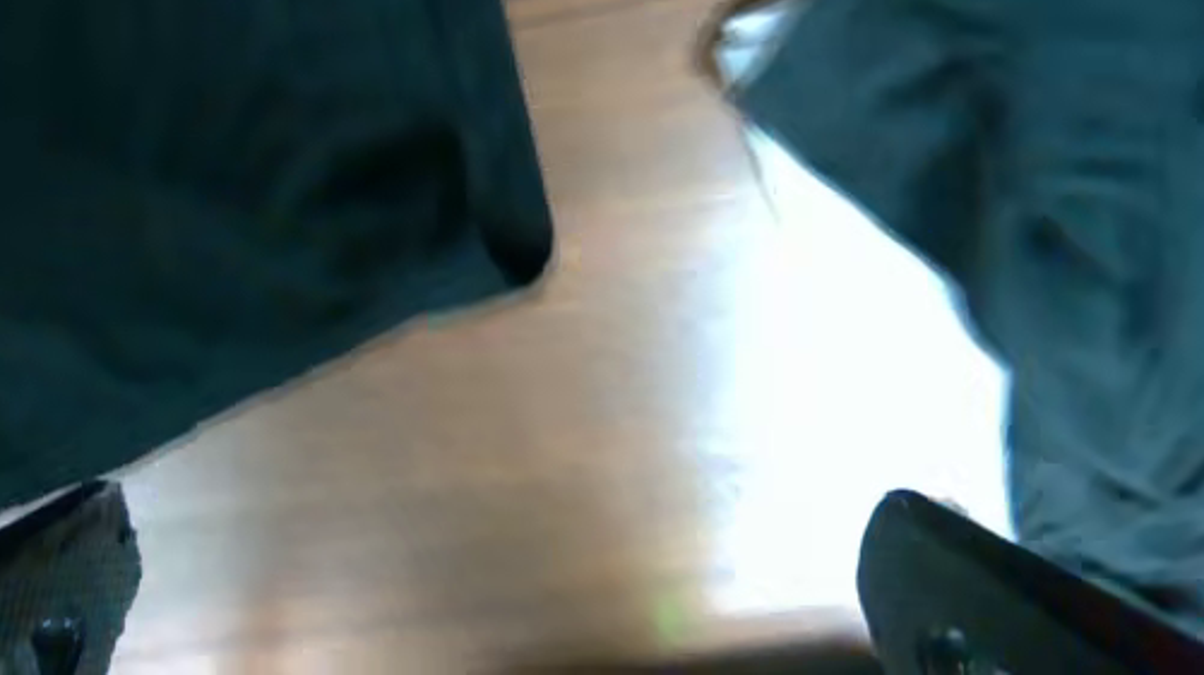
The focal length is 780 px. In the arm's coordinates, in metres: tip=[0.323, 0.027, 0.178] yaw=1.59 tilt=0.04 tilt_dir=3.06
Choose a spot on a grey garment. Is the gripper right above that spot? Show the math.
Grey garment: pixel (1082, 171)
Spot straight below the gripper: (499, 134)
Offset right in the picture ≈ 0.173 m
Offset up in the picture ≈ 0.002 m
Picture right, in the arm's axes = (cos(yaw), sin(yaw)) = (cos(1.59), sin(1.59)) = (-0.019, 1.000)
Picture up, in the arm's axes = (-sin(yaw), cos(yaw)) = (-1.000, -0.019)
Move = offset right × picture right + offset up × picture up = 0.173 × (-0.019, 1.000) + 0.002 × (-1.000, -0.019) = (-0.005, 0.173) m
Target = tip + move = (0.323, 0.027) + (-0.005, 0.173) = (0.318, 0.200) m
Distance to move = √((-0.005)² + 0.173²) = 0.173 m
Lined up (within 0.02 m)? 0.173 ≥ 0.02, so no
